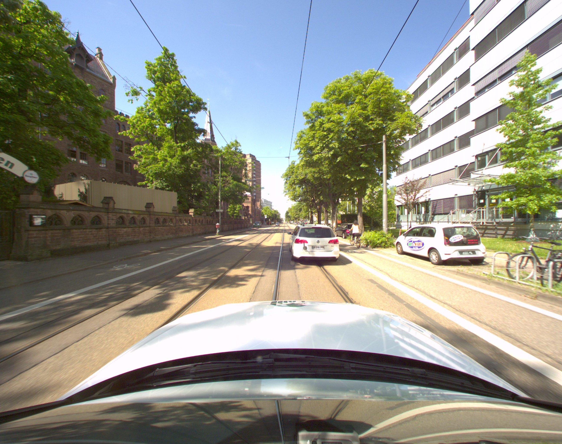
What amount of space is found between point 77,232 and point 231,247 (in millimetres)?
7166

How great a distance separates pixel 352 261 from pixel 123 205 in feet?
61.3

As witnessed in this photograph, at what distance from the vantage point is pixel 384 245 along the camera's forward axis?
1308 centimetres

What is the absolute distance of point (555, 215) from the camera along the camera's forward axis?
1308 cm

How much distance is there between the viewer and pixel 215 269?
22.0 ft

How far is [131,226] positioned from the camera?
526 inches

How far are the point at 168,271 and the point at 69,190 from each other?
16.6 metres

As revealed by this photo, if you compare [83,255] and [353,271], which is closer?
[353,271]

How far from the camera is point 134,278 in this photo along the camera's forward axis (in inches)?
232

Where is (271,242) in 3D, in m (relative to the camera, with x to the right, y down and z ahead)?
(-0.97, 1.57, 15.39)

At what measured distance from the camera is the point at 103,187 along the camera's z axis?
16138 mm

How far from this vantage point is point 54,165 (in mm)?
12670

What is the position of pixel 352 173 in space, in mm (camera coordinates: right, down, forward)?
(4945, -3460, 15470)

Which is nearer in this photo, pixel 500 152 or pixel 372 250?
pixel 372 250

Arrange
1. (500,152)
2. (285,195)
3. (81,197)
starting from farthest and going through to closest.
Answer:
(285,195) → (81,197) → (500,152)

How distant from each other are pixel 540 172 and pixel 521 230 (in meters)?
4.81

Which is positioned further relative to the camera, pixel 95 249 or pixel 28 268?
pixel 95 249

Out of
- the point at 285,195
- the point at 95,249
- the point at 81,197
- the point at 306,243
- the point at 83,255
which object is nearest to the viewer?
the point at 306,243

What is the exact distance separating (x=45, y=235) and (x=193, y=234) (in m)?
13.6

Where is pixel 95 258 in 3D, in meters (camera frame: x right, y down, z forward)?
(-7.94, 1.58, 8.81)

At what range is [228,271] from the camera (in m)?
6.42

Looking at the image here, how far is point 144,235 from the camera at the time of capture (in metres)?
14.7

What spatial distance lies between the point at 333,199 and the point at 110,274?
22181 millimetres
